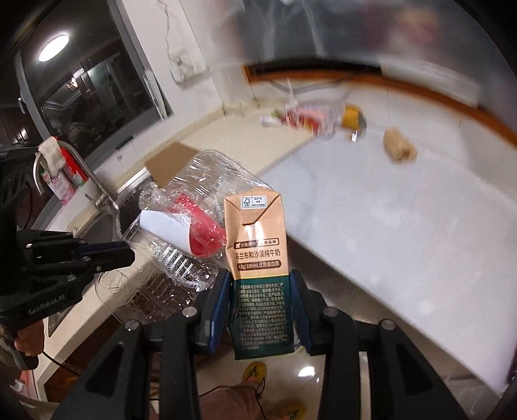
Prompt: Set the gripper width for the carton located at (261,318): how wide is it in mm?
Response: about 33 mm

